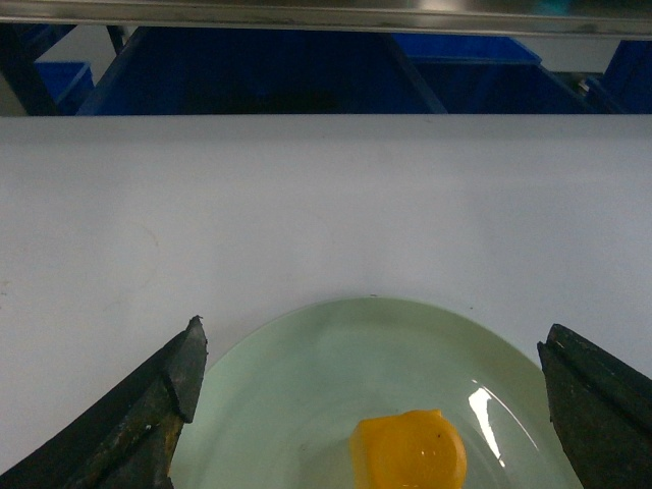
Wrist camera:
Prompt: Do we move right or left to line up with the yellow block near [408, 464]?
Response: right

